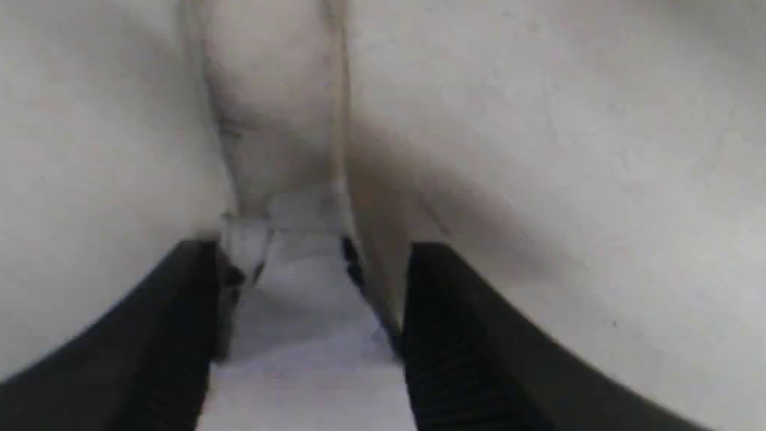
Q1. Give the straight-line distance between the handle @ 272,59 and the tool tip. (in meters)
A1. 0.044 m.

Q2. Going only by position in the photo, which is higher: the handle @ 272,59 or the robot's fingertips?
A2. The handle @ 272,59.

